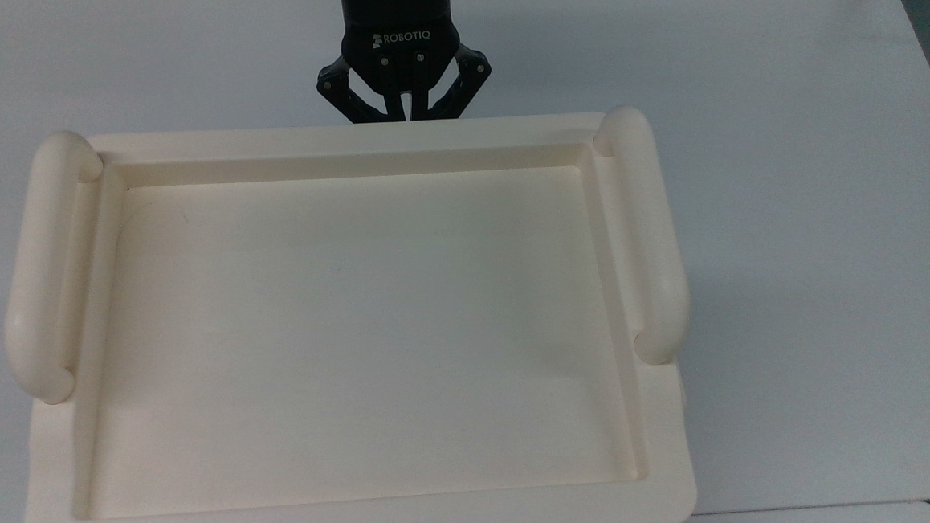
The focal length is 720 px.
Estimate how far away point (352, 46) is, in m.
0.495
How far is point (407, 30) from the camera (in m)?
0.492
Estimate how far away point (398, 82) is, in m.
0.510
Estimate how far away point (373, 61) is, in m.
0.501
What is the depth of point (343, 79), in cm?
51.3
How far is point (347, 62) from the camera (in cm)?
50.2
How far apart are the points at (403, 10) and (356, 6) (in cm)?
3.2
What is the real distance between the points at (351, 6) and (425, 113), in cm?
9.4
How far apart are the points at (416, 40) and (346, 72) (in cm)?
5.6
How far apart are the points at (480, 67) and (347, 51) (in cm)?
9.4
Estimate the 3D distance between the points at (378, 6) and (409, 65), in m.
0.056
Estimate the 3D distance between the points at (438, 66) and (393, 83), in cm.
3.4
